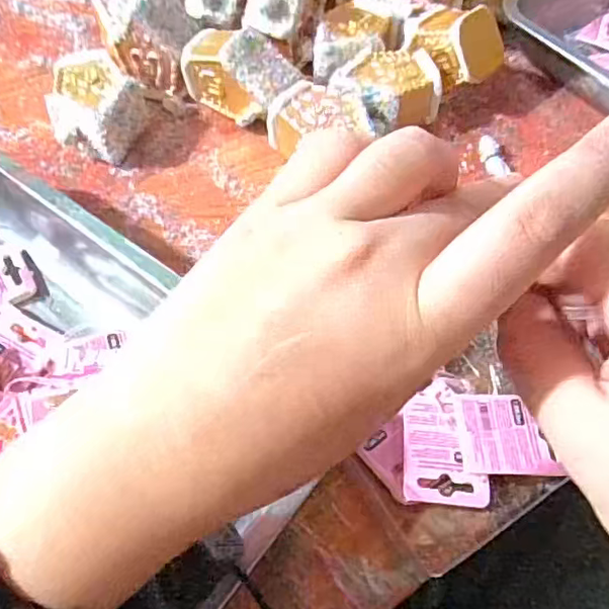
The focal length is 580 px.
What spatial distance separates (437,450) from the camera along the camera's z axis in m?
0.317

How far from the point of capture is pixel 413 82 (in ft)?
1.467

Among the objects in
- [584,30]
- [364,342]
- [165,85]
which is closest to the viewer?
[364,342]

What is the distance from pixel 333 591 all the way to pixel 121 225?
10.88 inches

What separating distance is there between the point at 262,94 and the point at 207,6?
112 millimetres

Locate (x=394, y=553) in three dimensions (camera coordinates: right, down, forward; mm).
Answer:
(46, 129, 303)

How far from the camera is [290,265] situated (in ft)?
0.496

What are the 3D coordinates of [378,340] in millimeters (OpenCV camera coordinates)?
(19, 9, 145)

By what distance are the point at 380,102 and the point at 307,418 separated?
347mm

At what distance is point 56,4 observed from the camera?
0.576 m

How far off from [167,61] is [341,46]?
0.139 m

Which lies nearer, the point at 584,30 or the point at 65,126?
the point at 65,126

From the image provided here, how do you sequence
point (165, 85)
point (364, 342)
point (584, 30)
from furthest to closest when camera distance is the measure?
point (584, 30)
point (165, 85)
point (364, 342)

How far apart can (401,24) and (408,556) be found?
42.1cm

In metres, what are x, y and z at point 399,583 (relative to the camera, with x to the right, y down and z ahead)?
(0.048, 0.141, 0.296)

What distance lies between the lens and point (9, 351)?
0.344 m

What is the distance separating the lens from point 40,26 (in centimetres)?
55.8

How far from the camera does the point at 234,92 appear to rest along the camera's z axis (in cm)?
45.2

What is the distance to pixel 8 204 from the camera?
0.397 m

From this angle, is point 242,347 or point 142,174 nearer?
point 242,347

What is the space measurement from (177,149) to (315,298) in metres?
0.360

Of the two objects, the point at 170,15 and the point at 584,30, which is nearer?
the point at 170,15

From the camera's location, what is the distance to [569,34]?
21.70 inches
